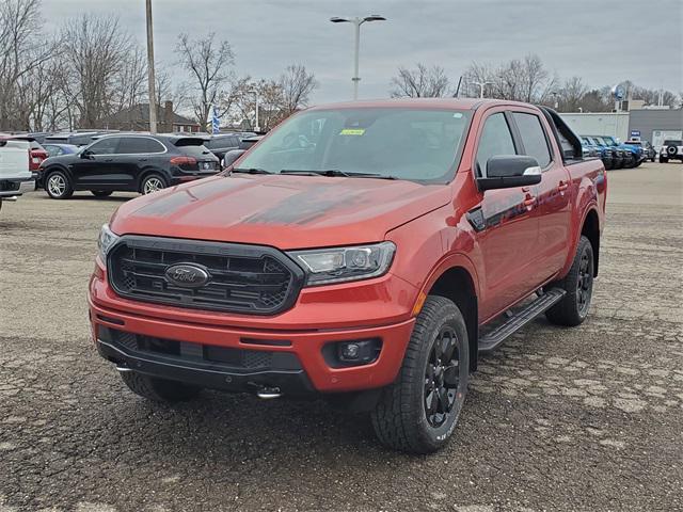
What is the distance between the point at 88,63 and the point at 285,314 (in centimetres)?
5816

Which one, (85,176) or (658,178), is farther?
(658,178)

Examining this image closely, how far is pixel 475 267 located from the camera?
3934mm

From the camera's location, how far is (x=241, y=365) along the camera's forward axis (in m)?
3.14

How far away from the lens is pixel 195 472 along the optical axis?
3453mm

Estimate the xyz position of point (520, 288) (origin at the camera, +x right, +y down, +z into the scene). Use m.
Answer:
(1.19, 0.22, 4.83)

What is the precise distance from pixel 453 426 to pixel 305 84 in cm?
6983

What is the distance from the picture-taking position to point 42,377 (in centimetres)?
473

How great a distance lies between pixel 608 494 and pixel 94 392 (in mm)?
2994

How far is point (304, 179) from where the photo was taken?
4168mm

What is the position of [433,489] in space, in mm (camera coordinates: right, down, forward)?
(420, 1061, 3305)

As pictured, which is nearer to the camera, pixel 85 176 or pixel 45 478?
pixel 45 478

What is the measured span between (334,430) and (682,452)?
1.81 m

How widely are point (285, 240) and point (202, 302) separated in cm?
48

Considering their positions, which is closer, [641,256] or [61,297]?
[61,297]

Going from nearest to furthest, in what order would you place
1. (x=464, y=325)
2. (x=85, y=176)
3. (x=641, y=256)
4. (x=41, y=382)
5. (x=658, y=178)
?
1. (x=464, y=325)
2. (x=41, y=382)
3. (x=641, y=256)
4. (x=85, y=176)
5. (x=658, y=178)

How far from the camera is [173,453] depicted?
12.0ft

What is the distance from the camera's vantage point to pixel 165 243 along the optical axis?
3.29 m

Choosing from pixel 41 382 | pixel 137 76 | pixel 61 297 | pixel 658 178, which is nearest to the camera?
pixel 41 382

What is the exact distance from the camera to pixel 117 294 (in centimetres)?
345

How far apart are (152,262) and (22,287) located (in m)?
4.70

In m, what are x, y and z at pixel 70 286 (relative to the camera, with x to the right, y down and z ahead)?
(-2.76, 0.31, 7.42)

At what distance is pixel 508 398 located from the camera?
14.7ft
